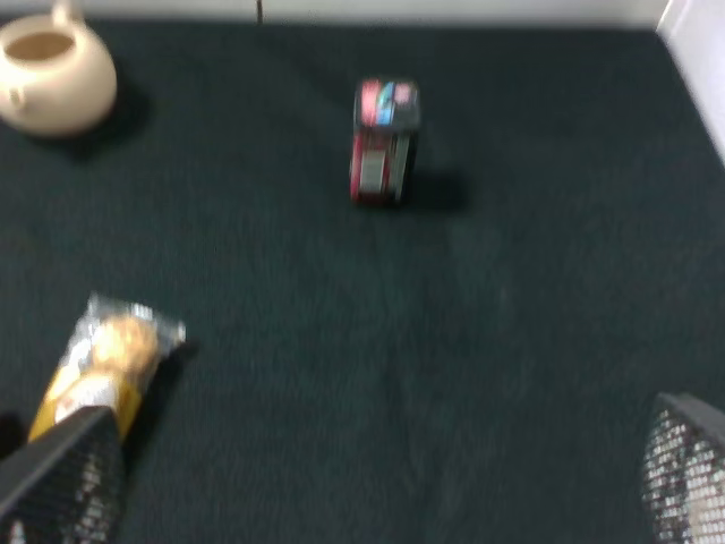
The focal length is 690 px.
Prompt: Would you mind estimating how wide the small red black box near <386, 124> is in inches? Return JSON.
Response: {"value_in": 1.6}

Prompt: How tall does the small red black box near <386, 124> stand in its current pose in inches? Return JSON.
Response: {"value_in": 2.9}

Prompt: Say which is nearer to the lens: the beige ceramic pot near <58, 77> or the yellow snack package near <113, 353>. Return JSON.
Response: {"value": "yellow snack package"}

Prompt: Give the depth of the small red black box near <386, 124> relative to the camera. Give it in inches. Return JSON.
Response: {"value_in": 16.9}

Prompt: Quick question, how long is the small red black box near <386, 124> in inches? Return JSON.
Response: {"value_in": 3.3}

